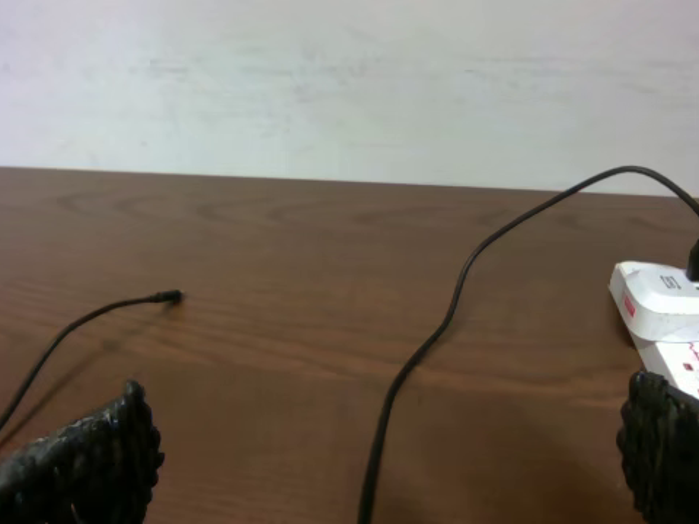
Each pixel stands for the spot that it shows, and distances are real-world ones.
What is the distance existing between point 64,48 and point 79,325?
42.5cm

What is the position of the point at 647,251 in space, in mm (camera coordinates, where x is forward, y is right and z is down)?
(445, 293, -11)

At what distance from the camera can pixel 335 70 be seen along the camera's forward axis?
56.2 centimetres

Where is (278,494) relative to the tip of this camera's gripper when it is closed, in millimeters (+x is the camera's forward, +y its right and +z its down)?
(168, -44, 93)

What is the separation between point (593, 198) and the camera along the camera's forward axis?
549mm

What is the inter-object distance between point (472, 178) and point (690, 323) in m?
0.331

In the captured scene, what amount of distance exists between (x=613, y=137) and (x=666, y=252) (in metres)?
0.159

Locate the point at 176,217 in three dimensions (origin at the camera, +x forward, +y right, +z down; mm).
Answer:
(570, -202, -53)

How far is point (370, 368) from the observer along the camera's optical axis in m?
0.338

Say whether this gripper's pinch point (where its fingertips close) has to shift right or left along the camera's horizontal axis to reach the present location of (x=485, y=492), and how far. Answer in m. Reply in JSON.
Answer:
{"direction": "right", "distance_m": 0.069}

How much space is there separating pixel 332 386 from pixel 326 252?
7.10 inches

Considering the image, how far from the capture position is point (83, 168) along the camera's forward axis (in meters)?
0.721

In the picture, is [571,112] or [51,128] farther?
[51,128]

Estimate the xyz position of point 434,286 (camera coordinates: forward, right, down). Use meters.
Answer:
(0.419, 0.077, 0.021)

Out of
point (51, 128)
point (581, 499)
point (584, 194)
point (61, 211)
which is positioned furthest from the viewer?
point (51, 128)

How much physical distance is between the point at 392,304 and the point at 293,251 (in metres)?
0.136

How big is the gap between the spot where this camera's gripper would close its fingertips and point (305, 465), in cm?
20.3

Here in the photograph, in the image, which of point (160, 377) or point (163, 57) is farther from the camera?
point (163, 57)

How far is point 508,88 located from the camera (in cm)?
52.5

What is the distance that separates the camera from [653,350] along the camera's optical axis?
1.030ft

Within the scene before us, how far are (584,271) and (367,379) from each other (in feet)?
0.777

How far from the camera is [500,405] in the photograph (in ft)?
0.993

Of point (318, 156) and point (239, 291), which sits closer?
point (239, 291)

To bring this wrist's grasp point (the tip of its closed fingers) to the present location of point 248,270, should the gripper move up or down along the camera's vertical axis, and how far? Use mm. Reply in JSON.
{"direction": "up", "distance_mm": 27}

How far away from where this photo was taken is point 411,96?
0.556 m

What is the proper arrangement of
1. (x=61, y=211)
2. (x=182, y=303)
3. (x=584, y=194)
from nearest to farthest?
1. (x=182, y=303)
2. (x=584, y=194)
3. (x=61, y=211)

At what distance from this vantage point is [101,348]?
0.378 metres
